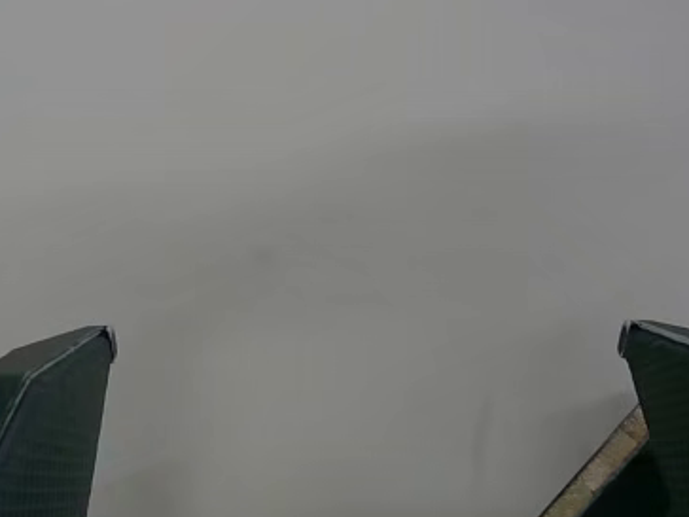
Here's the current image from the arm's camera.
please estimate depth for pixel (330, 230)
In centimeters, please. I'd say 12.9 cm.
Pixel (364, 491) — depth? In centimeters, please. Depth: 10.7 cm.
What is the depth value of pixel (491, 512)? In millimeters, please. That's 104 mm.
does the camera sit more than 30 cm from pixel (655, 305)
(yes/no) no
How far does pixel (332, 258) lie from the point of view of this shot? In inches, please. The camera is 5.0 in from pixel (332, 258).
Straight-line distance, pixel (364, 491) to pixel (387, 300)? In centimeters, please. 3.0 cm or so.
